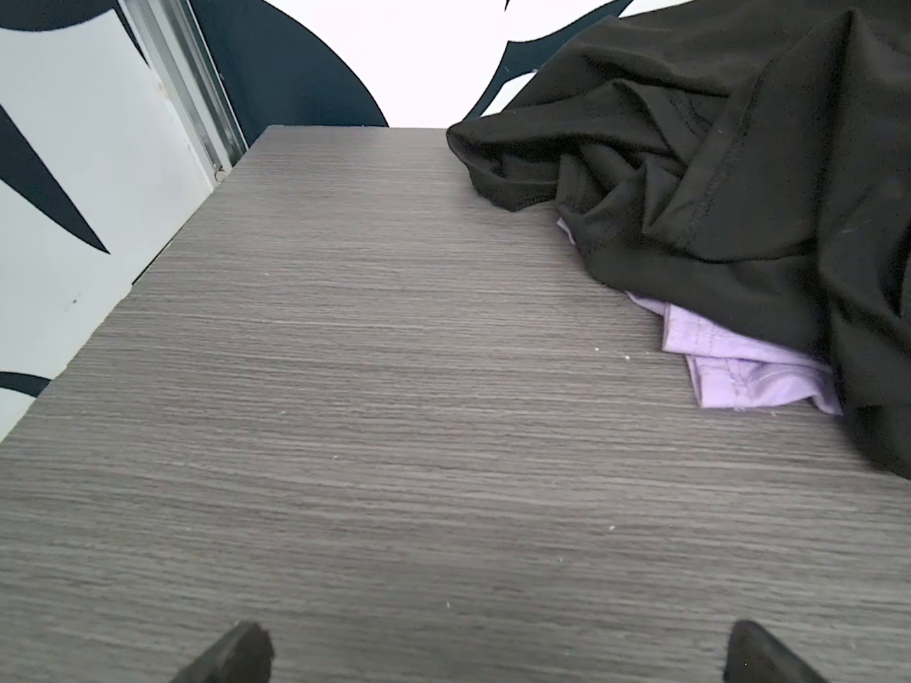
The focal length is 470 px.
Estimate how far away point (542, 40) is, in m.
0.38
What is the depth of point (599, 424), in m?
0.20
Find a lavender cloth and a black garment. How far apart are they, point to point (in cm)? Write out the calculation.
Lavender cloth: at (746, 371), depth ≈ 21.0 cm
Black garment: at (849, 164), depth ≈ 18.0 cm
Offset in the image plane ≈ 7.7 cm
Depth offset = 21.0 − 18.0 = 3.0 cm
Distance = √(offset in the image plane² + depth offset²) = √(7.7² + 3.0²) = 8.3 cm
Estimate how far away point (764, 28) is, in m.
0.27
